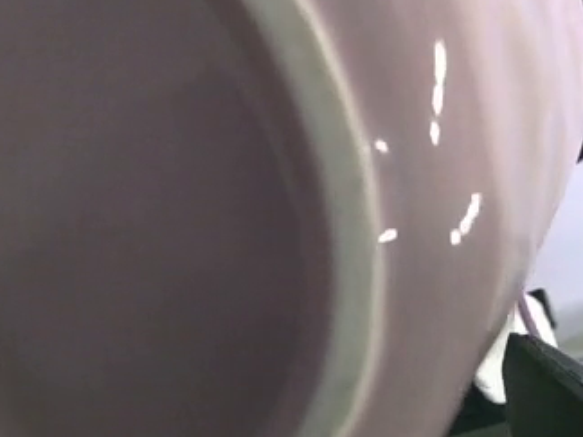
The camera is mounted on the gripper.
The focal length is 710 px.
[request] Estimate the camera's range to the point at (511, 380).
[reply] Approx. 0.137 m.
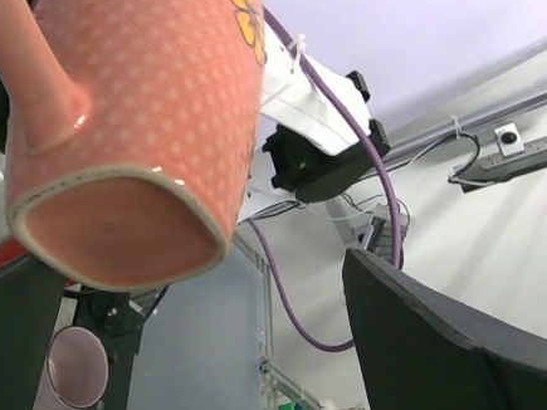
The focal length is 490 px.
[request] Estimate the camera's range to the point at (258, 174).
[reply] Approx. 0.573 m.
